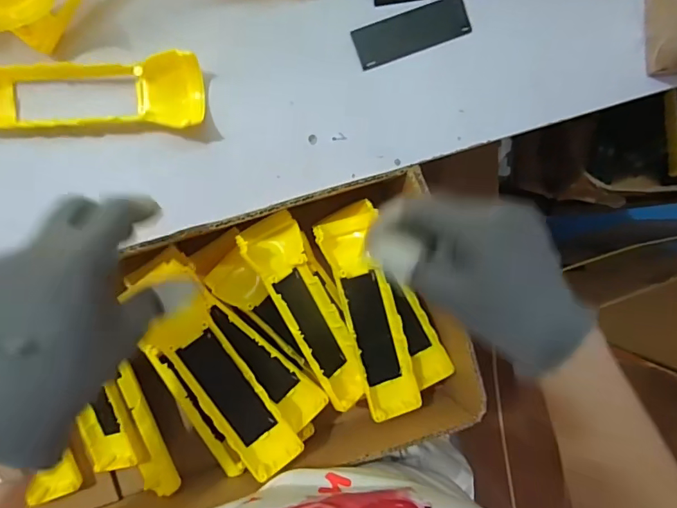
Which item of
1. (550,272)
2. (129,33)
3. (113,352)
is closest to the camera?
(113,352)

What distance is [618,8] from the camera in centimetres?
39.8

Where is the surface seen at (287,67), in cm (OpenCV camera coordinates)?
(-4.0, -14.5, 37.1)

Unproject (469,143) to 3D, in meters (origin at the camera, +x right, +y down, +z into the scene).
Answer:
(0.105, -0.090, 0.388)

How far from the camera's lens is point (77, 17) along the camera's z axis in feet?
1.141

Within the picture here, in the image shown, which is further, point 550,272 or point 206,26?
point 206,26

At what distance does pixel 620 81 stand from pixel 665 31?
43 mm

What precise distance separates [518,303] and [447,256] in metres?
0.048

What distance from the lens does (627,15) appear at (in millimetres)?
397

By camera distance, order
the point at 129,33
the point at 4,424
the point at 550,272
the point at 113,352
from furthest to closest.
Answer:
the point at 129,33
the point at 550,272
the point at 113,352
the point at 4,424

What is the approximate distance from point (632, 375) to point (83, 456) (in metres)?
0.492

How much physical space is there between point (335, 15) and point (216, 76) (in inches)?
4.07

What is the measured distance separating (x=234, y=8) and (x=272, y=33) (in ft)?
0.116

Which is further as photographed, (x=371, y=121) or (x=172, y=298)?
(x=371, y=121)

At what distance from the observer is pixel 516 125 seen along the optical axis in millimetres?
395

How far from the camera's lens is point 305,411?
378mm

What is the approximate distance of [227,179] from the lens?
369 mm

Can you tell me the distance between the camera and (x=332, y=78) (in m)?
0.374

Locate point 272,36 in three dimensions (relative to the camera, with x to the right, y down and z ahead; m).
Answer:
(-0.051, -0.169, 0.369)

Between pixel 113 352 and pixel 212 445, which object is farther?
pixel 212 445

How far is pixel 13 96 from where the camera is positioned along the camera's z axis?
13.55 inches

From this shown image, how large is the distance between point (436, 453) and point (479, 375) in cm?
12.3

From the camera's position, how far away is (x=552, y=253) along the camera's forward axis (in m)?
0.284
